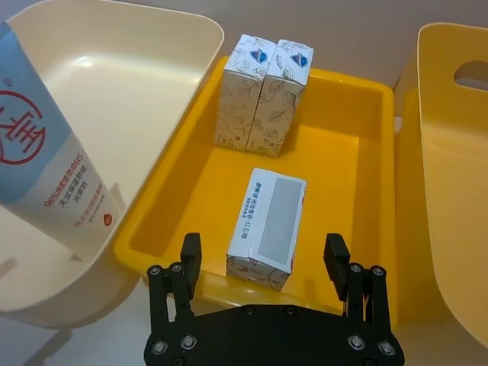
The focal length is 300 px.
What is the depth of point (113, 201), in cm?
24.0
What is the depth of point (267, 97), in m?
0.26
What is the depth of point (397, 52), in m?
0.32
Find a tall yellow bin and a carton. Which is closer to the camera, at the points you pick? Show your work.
Tall yellow bin: at (441, 148), depth ≈ 35.0 cm
Carton: at (287, 75), depth ≈ 24.8 cm
Compare the depths: 24.8 < 35.0
Closer: carton
